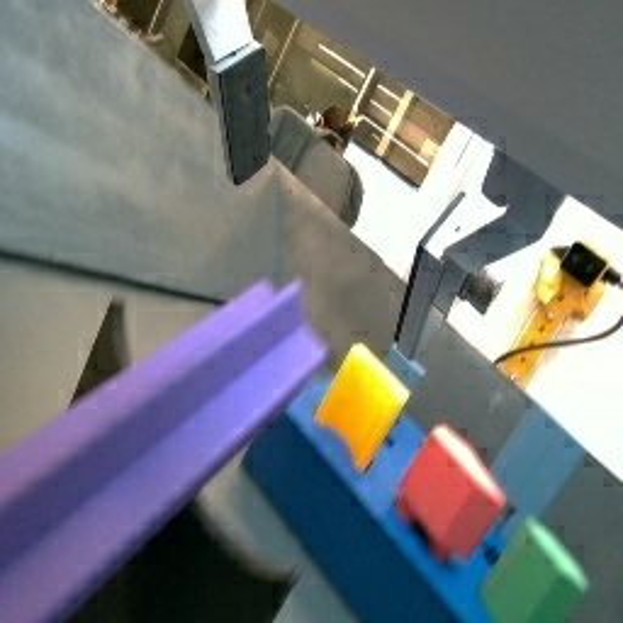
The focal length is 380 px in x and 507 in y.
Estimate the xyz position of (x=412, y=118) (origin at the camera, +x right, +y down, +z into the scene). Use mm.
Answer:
(940, -1264, 3293)

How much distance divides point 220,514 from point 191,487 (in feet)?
0.415

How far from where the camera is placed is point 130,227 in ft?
1.215

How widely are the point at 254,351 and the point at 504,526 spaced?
1.120ft

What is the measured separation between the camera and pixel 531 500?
0.360 meters

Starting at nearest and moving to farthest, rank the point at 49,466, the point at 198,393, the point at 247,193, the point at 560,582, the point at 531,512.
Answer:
1. the point at 49,466
2. the point at 198,393
3. the point at 560,582
4. the point at 531,512
5. the point at 247,193

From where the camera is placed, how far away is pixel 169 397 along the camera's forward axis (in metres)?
0.125

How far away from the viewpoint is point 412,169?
3.249m

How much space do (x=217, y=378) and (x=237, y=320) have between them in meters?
0.023

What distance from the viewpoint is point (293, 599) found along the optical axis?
22.5cm

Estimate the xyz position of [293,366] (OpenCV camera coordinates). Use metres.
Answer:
(-0.005, 0.017, 0.152)

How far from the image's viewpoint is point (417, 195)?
218.9cm

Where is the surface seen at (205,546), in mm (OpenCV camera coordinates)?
(-36, 64, 138)

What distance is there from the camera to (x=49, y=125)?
0.313 m

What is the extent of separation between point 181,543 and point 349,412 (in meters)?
0.171

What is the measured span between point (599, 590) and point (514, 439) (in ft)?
0.625

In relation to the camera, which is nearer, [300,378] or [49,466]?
[49,466]

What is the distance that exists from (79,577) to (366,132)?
3.644 metres

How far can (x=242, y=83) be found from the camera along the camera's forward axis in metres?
0.139

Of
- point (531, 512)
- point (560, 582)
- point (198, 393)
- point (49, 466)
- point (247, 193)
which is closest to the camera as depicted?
point (49, 466)

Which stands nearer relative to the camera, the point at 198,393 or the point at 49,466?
the point at 49,466

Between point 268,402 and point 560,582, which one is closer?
point 268,402

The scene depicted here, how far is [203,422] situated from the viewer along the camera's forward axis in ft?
0.434
